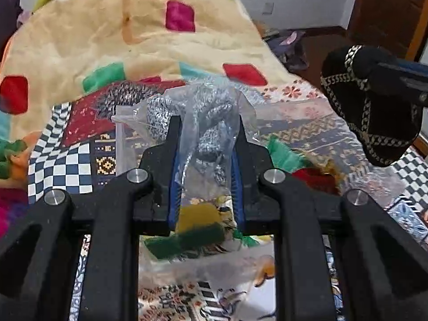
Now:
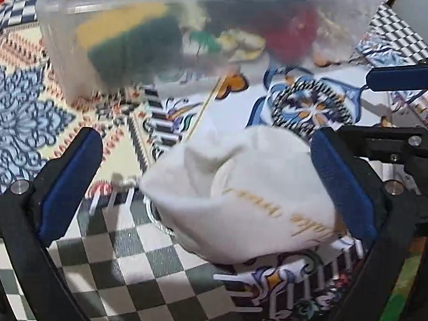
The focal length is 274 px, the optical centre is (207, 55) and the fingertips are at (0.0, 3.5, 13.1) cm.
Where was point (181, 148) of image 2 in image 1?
out of view
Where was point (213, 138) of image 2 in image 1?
out of view
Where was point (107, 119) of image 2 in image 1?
[170, 307]
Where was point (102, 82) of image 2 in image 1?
[161, 276]
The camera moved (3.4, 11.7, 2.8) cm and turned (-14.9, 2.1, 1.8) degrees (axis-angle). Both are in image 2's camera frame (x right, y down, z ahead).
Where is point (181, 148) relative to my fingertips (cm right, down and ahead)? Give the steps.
Match in image 1: out of view, so can't triangulate
Depth ≈ 12.1 cm
Right of the camera ≈ -1.2 cm
Down from the camera ≈ 4.3 cm
Offset = (right, down, depth) − fingertips = (-1.2, 4.3, 12.1) − (0.0, 3.5, 13.1) = (-1.2, 0.8, -1.0) cm
Would closing now pinch that exact spot? yes
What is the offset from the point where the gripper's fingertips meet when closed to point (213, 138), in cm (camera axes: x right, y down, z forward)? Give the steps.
Match in image 1: out of view, so can't triangulate
Depth ≈ 12.7 cm
Right of the camera ≈ 0.3 cm
Down from the camera ≈ 4.0 cm
Offset = (right, down, depth) − fingertips = (0.3, 4.0, 12.7) − (0.0, 3.5, 13.1) = (0.3, 0.5, -0.4) cm
Would closing now pinch that exact spot? yes
